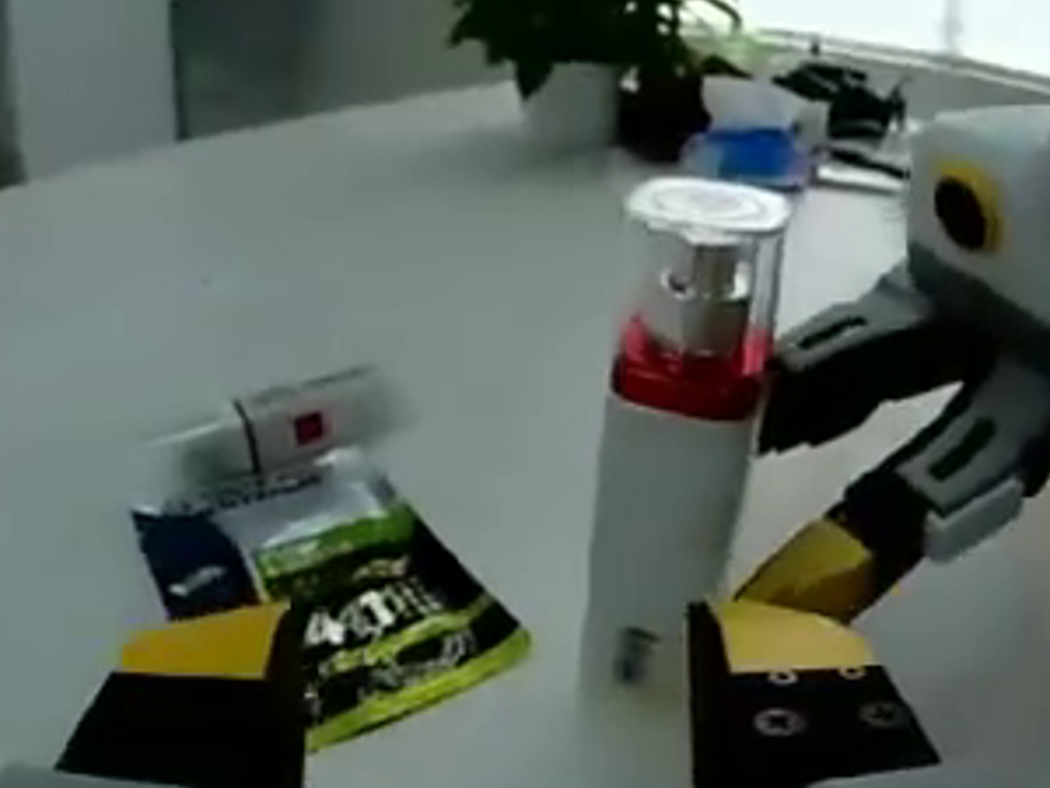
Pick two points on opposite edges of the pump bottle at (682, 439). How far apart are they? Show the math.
True span: about 3.7 cm
Opposite edges: (603, 430), (753, 448)
Apparent span = sqrt((753 - 603)^2 + (448 - 430)^2) = 151 px
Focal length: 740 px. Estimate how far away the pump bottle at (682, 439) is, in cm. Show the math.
Depth = focal length * true span / apparent span = 740 * 3.7 / 151 = 18.1 cm
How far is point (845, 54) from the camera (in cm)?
197.6
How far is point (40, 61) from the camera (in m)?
2.20
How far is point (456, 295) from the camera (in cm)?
54.2
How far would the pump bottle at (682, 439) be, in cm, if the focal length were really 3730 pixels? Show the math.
Depth = focal length * true span / apparent span = 3730 * 3.7 / 151 = 91.4 cm
